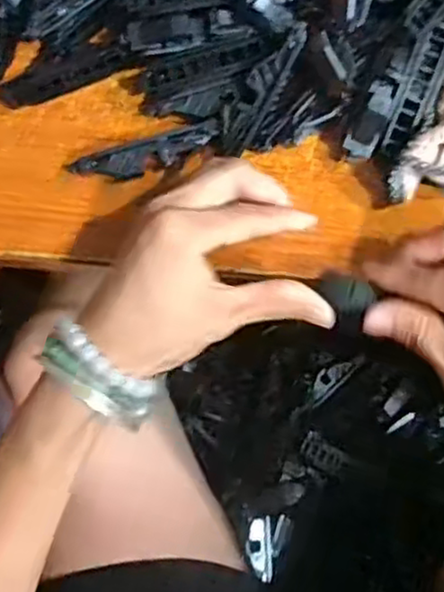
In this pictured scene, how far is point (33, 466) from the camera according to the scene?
31.7cm

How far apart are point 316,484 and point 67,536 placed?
25.6 cm

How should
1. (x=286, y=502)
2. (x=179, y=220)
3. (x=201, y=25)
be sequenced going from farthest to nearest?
(x=286, y=502), (x=201, y=25), (x=179, y=220)

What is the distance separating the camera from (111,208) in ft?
1.227

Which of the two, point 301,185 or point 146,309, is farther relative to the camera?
point 301,185

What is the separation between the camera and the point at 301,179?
0.369 metres

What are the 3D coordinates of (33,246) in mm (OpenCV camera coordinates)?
(-101, -28, 376)

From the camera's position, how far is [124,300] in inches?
12.04

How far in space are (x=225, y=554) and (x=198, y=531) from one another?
2.6 cm

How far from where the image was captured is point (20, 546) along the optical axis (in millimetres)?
329

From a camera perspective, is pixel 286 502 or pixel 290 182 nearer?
pixel 290 182

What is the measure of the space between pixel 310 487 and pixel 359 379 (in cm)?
10.6

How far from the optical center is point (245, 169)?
32.7 cm

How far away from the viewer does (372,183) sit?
36.7 centimetres

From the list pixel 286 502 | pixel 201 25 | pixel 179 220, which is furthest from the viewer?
pixel 286 502

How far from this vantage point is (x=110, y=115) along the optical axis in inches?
14.96

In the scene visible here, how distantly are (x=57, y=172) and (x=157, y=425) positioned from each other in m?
0.208

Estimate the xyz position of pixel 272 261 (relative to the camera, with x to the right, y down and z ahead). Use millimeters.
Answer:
(26, -19, 358)

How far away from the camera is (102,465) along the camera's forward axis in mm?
483

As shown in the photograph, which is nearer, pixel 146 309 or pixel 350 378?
pixel 146 309

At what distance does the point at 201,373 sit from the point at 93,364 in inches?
14.98

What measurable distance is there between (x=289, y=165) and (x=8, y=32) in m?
0.176

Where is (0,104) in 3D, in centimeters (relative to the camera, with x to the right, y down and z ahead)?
(-12.6, -10.9, 38.4)
